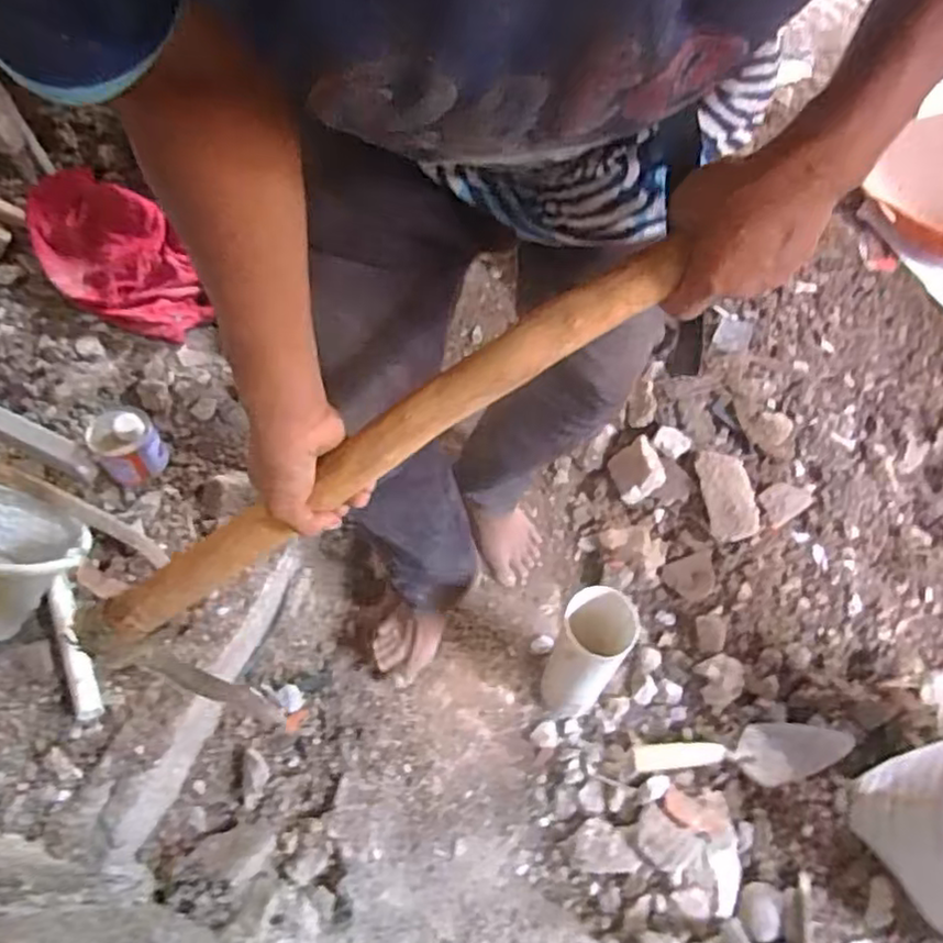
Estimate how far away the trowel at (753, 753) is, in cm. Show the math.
Edge pixels: (632, 752), (851, 752)
True span ≈ 31.6 cm
Apparent span = 851 - 632 = 219 px
Focal length ≈ 720 px
Depth = focal length * true span / apparent span = 720 * 31.6 / 219 = 103.9 cm
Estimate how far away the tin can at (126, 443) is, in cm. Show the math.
Edge pixels: (104, 411), (148, 480)
True span ≈ 13.7 cm
Apparent span = sqrt((148 - 104)^2 + (480 - 411)^2) = 82 px
Depth = focal length * true span / apparent span = 720 * 13.7 / 82 = 120.3 cm
